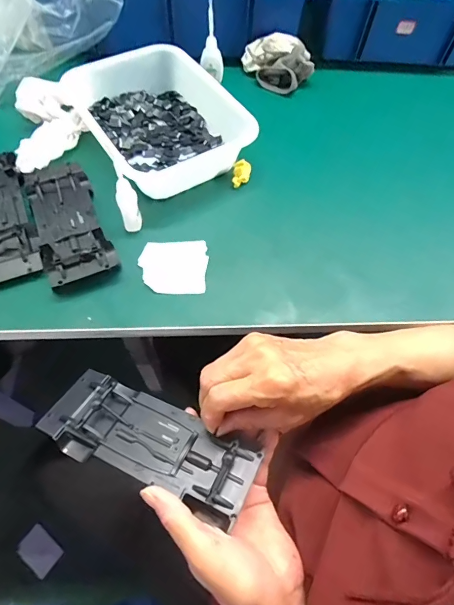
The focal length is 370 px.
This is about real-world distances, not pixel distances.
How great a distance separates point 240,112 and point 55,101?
271 millimetres

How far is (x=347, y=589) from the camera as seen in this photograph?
0.772 ft

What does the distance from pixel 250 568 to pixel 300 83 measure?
0.66 metres

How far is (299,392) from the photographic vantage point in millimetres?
293

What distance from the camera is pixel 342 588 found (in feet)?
0.78

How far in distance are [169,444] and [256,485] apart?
3.41 inches

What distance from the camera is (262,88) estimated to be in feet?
2.00

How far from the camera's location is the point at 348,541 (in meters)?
0.26

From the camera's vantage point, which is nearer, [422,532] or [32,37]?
[422,532]

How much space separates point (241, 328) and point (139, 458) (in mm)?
164

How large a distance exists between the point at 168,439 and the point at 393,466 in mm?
180

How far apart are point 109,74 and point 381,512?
2.033ft

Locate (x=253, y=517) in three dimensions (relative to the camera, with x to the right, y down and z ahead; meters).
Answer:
(0.022, 0.180, 0.313)

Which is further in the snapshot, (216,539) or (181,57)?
(181,57)

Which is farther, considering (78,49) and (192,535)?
(78,49)

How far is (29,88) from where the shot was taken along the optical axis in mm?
531

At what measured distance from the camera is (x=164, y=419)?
0.34m

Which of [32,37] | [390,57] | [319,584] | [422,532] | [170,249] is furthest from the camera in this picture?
[390,57]

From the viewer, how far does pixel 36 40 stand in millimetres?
594

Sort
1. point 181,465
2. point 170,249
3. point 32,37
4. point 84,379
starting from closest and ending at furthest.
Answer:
point 181,465, point 84,379, point 170,249, point 32,37

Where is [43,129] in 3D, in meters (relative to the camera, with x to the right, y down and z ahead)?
(-0.252, -0.237, 0.512)

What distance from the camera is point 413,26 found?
1.995ft

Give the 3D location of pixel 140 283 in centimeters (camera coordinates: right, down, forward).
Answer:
(-9.8, -2.2, 42.5)
